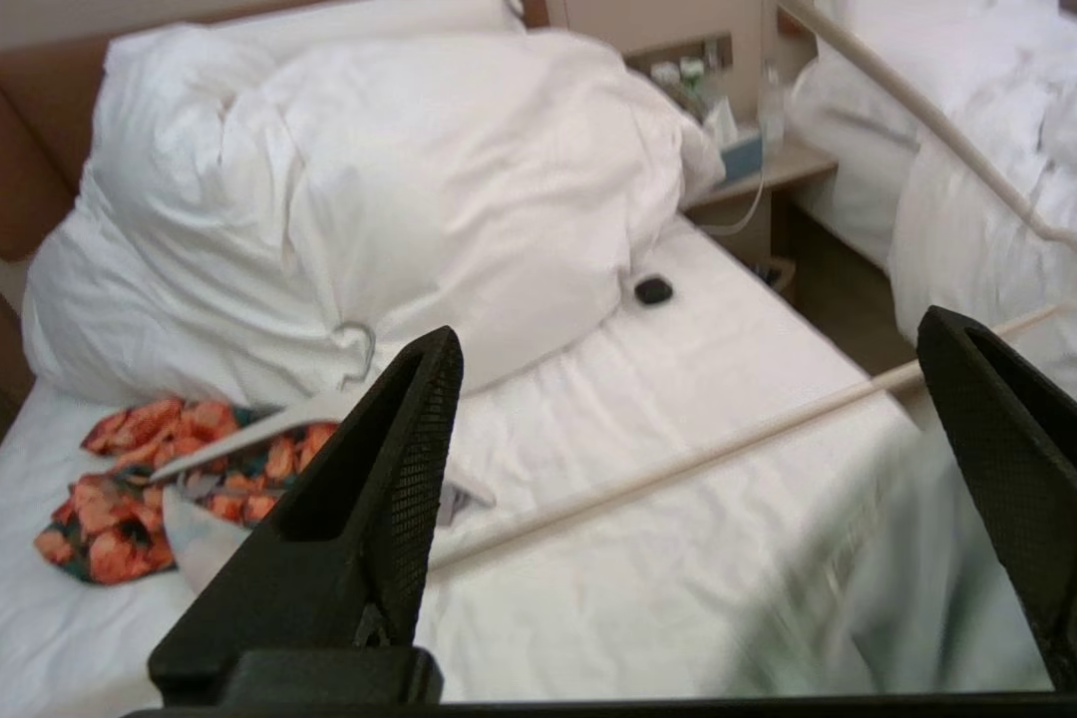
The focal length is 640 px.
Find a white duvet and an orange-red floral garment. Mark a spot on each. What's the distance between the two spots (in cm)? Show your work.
White duvet: pixel (376, 190), depth ≈ 83.2 cm
Orange-red floral garment: pixel (101, 539), depth ≈ 72.1 cm
Gap in the image plane ≈ 50.8 cm
Depth gap = 83.2 - 72.1 = 11.1 cm
Straight-line distance = √(gap in the image plane² + depth gap²) = √(50.8² + 11.1²) = 52.0 cm
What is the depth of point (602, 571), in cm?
66.1
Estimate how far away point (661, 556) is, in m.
0.665
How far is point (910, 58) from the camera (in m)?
1.247
